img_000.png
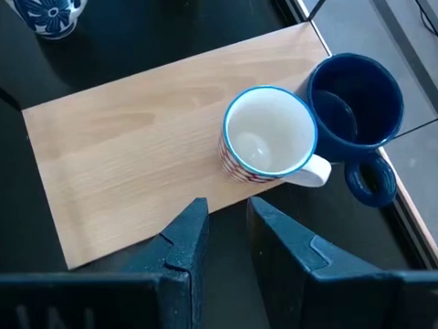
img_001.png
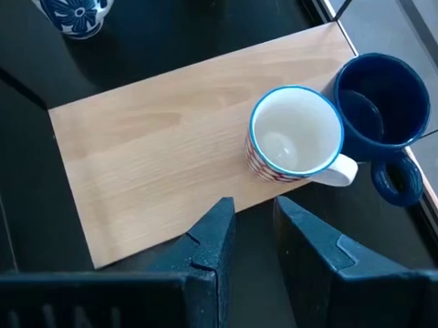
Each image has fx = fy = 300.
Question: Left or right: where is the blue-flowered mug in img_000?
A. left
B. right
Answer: A.

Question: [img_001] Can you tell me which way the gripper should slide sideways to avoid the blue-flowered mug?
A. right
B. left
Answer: A.

